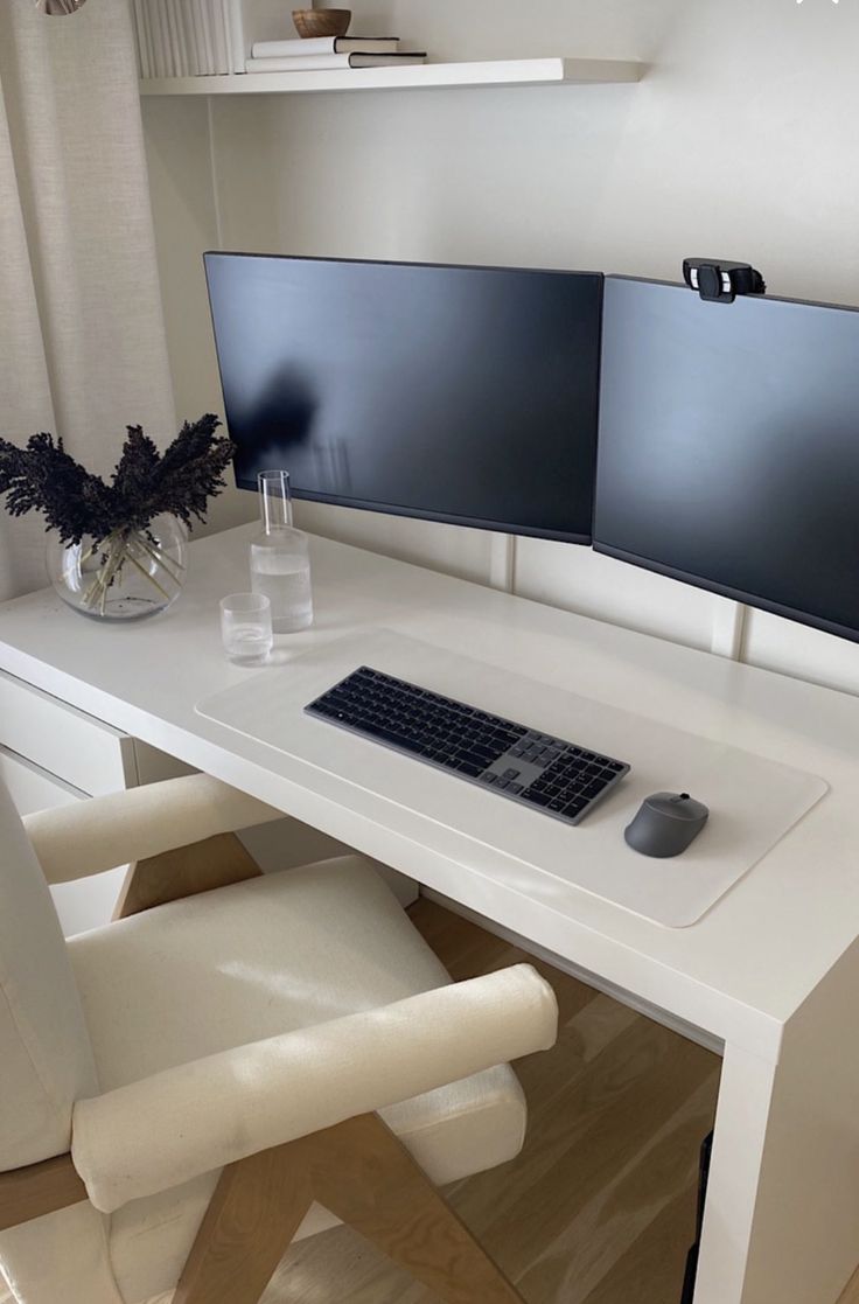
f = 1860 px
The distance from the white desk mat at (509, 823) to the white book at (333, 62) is 3ft.
